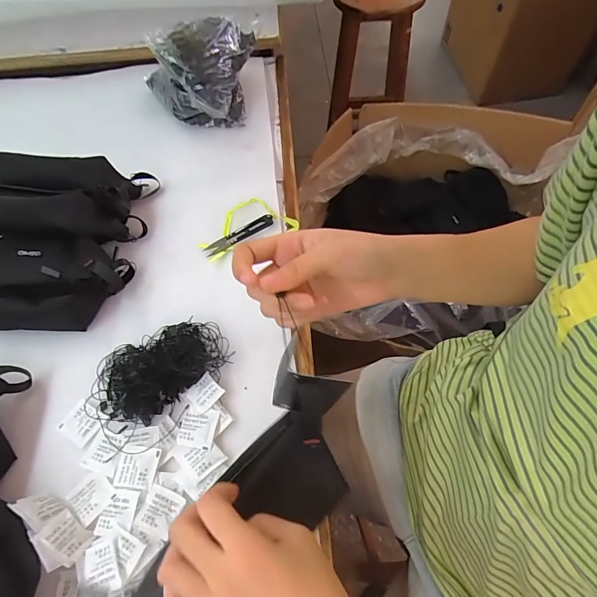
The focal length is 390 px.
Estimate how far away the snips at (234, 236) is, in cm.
52.3
